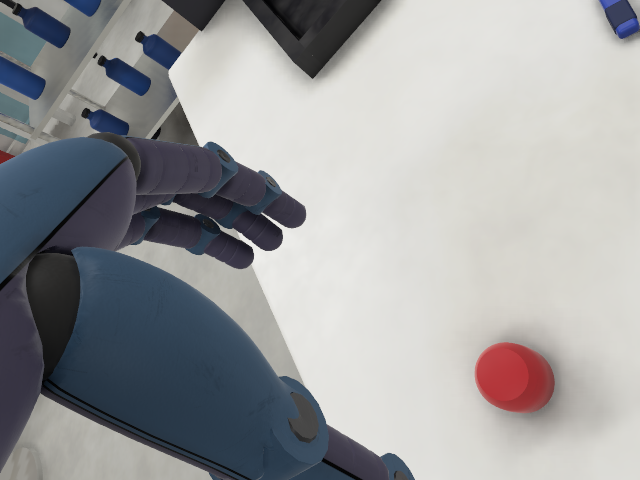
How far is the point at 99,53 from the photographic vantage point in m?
3.503

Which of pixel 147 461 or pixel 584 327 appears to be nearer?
pixel 584 327

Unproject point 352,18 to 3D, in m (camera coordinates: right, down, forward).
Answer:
(0.037, -0.250, 0.534)

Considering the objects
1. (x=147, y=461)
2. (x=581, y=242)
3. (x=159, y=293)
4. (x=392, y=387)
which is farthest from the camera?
(x=147, y=461)

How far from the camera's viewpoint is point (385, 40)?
509mm

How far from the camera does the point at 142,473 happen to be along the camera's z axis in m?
1.747

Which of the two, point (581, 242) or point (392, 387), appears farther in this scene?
point (392, 387)

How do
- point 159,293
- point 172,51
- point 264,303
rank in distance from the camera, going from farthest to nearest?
point 172,51 > point 264,303 > point 159,293

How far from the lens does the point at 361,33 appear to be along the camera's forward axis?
0.537m

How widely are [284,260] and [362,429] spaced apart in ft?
0.627

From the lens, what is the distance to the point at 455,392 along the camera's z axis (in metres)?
0.349

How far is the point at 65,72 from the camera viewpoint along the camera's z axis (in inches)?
69.10

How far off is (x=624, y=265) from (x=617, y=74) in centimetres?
14.5

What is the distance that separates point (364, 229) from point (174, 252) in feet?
5.754

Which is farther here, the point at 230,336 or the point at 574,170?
the point at 574,170

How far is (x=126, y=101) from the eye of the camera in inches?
87.16

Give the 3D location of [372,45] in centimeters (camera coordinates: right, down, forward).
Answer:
(5.8, -21.4, 52.0)

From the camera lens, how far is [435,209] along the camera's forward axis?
1.334 ft

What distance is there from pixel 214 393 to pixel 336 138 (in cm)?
44.5

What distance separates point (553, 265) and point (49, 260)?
12.95 inches

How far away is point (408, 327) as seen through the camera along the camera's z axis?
1.275 feet

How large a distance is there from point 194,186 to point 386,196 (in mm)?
301

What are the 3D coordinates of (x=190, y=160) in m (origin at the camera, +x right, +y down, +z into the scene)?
(-0.043, -0.026, 0.156)
